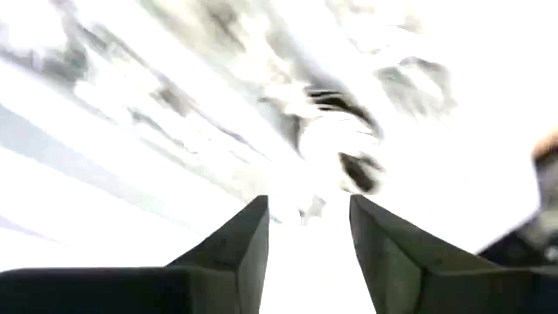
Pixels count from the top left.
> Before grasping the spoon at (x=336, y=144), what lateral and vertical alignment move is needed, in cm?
right 2.2 centimetres; up 0.6 centimetres
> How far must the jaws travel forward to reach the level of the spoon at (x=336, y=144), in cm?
6.3 centimetres
